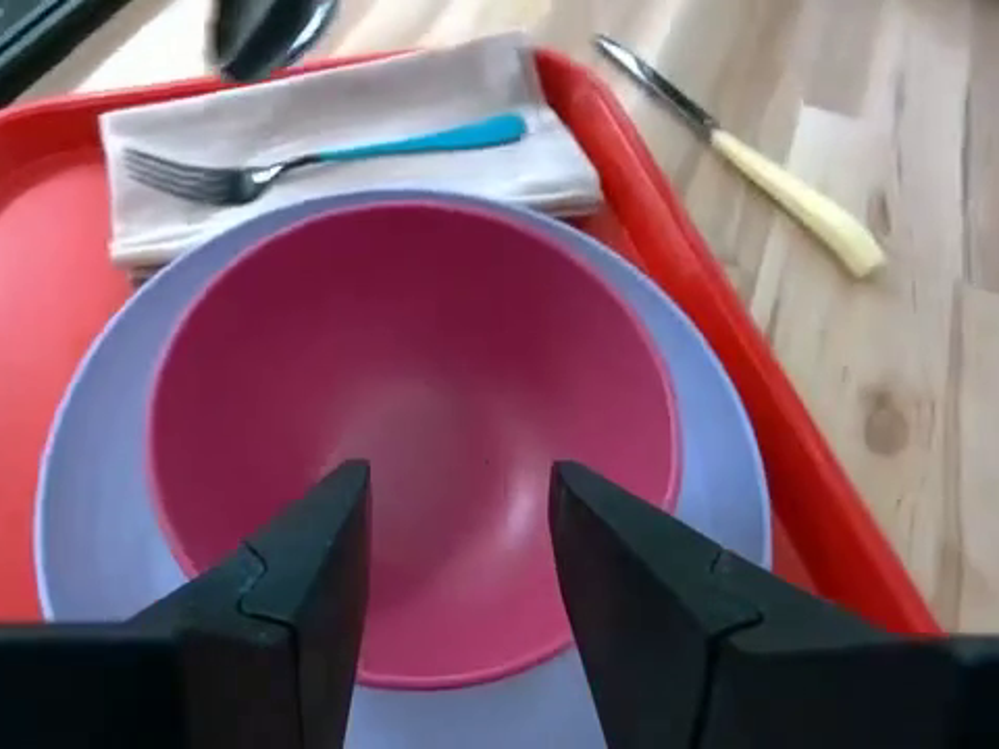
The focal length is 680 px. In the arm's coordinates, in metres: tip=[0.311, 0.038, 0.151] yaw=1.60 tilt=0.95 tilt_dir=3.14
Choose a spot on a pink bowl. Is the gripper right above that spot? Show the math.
Pink bowl: pixel (411, 342)
Where the gripper would land: (435, 635)
Offset right in the image: about -0.005 m
Offset up in the image: about 0.107 m
Image right, in the arm's axes = (cos(yaw), sin(yaw)) = (cos(1.60), sin(1.60)) = (-0.029, 1.000)
Image up, in the arm's axes = (-sin(yaw), cos(yaw)) = (-1.000, -0.029)
Move = offset right * image right + offset up * image up = -0.005 * (-0.029, 1.000) + 0.107 * (-1.000, -0.029) = (-0.107, -0.008) m
Goal = tip + move = (0.311, 0.038) + (-0.107, -0.008) = (0.204, 0.030) m
Distance to move = sqrt((-0.107)^2 + (-0.008)^2) = 0.107 m
Lined up (within 0.02 m)? 0.107 >= 0.02, so no
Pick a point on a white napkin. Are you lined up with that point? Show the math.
White napkin: pixel (400, 96)
Where the gripper would land: (435, 635)
Offset right in the image: about -0.010 m
Offset up in the image: about 0.290 m
Image right, in the arm's axes = (cos(yaw), sin(yaw)) = (cos(1.60), sin(1.60)) = (-0.029, 1.000)
Image up, in the arm's axes = (-sin(yaw), cos(yaw)) = (-1.000, -0.029)
Move = offset right * image right + offset up * image up = -0.010 * (-0.029, 1.000) + 0.290 * (-1.000, -0.029) = (-0.290, -0.018) m
Goal = tip + move = (0.311, 0.038) + (-0.290, -0.018) = (0.021, 0.020) m
Distance to move = sqrt((-0.290)^2 + (-0.018)^2) = 0.291 m
Lined up (within 0.02 m)? 0.291 >= 0.02, so no
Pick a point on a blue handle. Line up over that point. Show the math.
Blue handle: pixel (502, 127)
Where the gripper would land: (435, 635)
Offset right in the image: about 0.046 m
Offset up in the image: about 0.272 m
Image right, in the arm's axes = (cos(yaw), sin(yaw)) = (cos(1.60), sin(1.60)) = (-0.029, 1.000)
Image up, in the arm's axes = (-sin(yaw), cos(yaw)) = (-1.000, -0.029)
Move = offset right * image right + offset up * image up = 0.046 * (-0.029, 1.000) + 0.272 * (-1.000, -0.029) = (-0.273, 0.038) m
Goal = tip + move = (0.311, 0.038) + (-0.273, 0.038) = (0.038, 0.076) m
Distance to move = sqrt((-0.273)^2 + 0.038^2) = 0.276 m
Lined up already (within 0.02 m)? 0.276 >= 0.02, so no
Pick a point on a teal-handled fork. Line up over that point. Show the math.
Teal-handled fork: pixel (217, 186)
Where the gripper would land: (435, 635)
Offset right in the image: about -0.100 m
Offset up in the image: about 0.226 m
Image right, in the arm's axes = (cos(yaw), sin(yaw)) = (cos(1.60), sin(1.60)) = (-0.029, 1.000)
Image up, in the arm's axes = (-sin(yaw), cos(yaw)) = (-1.000, -0.029)
Move = offset right * image right + offset up * image up = -0.100 * (-0.029, 1.000) + 0.226 * (-1.000, -0.029) = (-0.223, -0.107) m
Goal = tip + move = (0.311, 0.038) + (-0.223, -0.107) = (0.088, -0.069) m
Distance to move = sqrt((-0.223)^2 + (-0.107)^2) = 0.247 m
Lined up already (within 0.02 m)? 0.247 >= 0.02, so no
